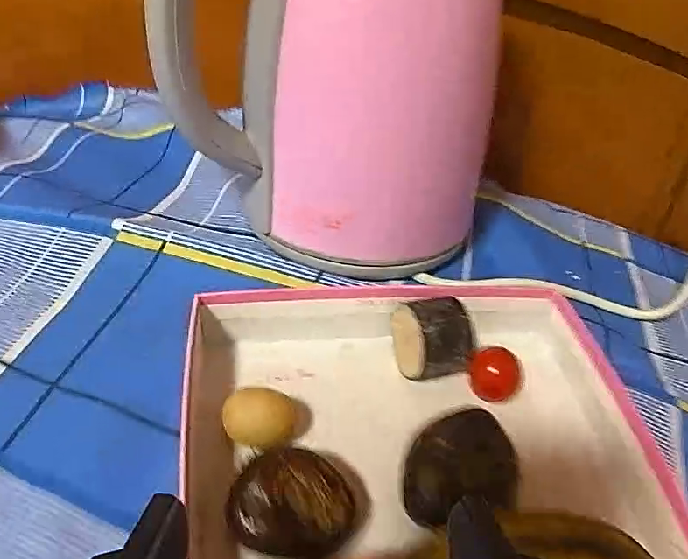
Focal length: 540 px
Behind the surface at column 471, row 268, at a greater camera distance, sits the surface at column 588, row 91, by 2.7 inches.
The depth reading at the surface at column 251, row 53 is 9.9 inches.
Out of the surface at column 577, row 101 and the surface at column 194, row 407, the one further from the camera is the surface at column 577, row 101.
